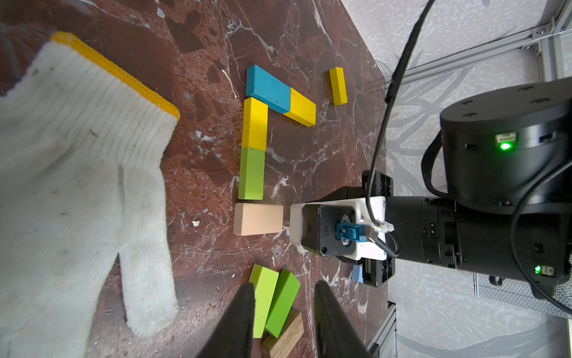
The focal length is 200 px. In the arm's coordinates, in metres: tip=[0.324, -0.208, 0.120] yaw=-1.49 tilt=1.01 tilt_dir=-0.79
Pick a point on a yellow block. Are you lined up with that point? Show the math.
Yellow block: pixel (302, 107)
Going straight down, the gripper lands at: (182, 254)
Error right in the picture ~ 0.143 m
Error up in the picture ~ 0.160 m
Picture right, in the arm's axes = (cos(yaw), sin(yaw)) = (cos(-1.49), sin(-1.49)) = (0.081, -0.997)
Picture up, in the arm's axes = (-sin(yaw), cos(yaw)) = (0.997, 0.081)
Move = error right * picture right + error up * picture up = 0.143 * (0.081, -0.997) + 0.160 * (0.997, 0.081) = (0.171, -0.130) m
Target = tip + move = (0.324, -0.208) + (0.171, -0.130) = (0.495, -0.338) m
Length of the move = sqrt(0.171**2 + (-0.130)**2) = 0.215 m
Lined up (within 0.02 m)? 0.215 >= 0.02, so no
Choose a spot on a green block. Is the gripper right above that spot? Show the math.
Green block: pixel (287, 290)
Going straight down, the gripper lands at: (182, 254)
Error right in the picture ~ 0.116 m
Error up in the picture ~ -0.058 m
Picture right, in the arm's axes = (cos(yaw), sin(yaw)) = (cos(-1.49), sin(-1.49)) = (0.081, -0.997)
Picture up, in the arm's axes = (-sin(yaw), cos(yaw)) = (0.997, 0.081)
Move = error right * picture right + error up * picture up = 0.116 * (0.081, -0.997) + (-0.058) * (0.997, 0.081) = (-0.048, -0.120) m
Target = tip + move = (0.324, -0.208) + (-0.048, -0.120) = (0.276, -0.328) m
Length of the move = sqrt((-0.048)**2 + (-0.120)**2) = 0.129 m
Lined up (within 0.02 m)? 0.129 >= 0.02, so no
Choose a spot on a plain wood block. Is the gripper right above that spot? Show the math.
Plain wood block: pixel (257, 218)
Going straight down, the gripper lands at: (182, 254)
Error right in the picture ~ 0.066 m
Error up in the picture ~ 0.024 m
Picture right, in the arm's axes = (cos(yaw), sin(yaw)) = (cos(-1.49), sin(-1.49)) = (0.081, -0.997)
Picture up, in the arm's axes = (-sin(yaw), cos(yaw)) = (0.997, 0.081)
Move = error right * picture right + error up * picture up = 0.066 * (0.081, -0.997) + 0.024 * (0.997, 0.081) = (0.029, -0.064) m
Target = tip + move = (0.324, -0.208) + (0.029, -0.064) = (0.353, -0.272) m
Length of the move = sqrt(0.029**2 + (-0.064)**2) = 0.070 m
Lined up (within 0.02 m)? 0.070 >= 0.02, so no
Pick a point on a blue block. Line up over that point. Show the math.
Blue block: pixel (265, 87)
Going straight down, the gripper lands at: (182, 254)
Error right in the picture ~ 0.071 m
Error up in the picture ~ 0.157 m
Picture right, in the arm's axes = (cos(yaw), sin(yaw)) = (cos(-1.49), sin(-1.49)) = (0.081, -0.997)
Picture up, in the arm's axes = (-sin(yaw), cos(yaw)) = (0.997, 0.081)
Move = error right * picture right + error up * picture up = 0.071 * (0.081, -0.997) + 0.157 * (0.997, 0.081) = (0.162, -0.058) m
Target = tip + move = (0.324, -0.208) + (0.162, -0.058) = (0.486, -0.266) m
Length of the move = sqrt(0.162**2 + (-0.058)**2) = 0.172 m
Lined up before moving (within 0.02 m)? 0.172 >= 0.02, so no
